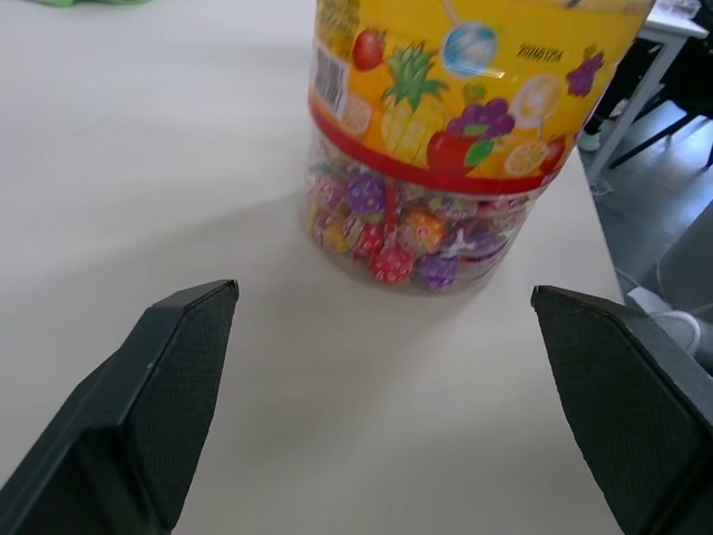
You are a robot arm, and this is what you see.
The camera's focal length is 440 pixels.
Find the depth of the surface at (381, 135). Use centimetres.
16.8
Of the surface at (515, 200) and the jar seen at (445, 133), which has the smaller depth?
jar seen at (445, 133)
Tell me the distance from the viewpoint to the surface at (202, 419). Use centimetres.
8.1
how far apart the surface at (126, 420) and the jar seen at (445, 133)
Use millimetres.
139
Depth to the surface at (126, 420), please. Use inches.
2.2
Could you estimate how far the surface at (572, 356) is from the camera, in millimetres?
87
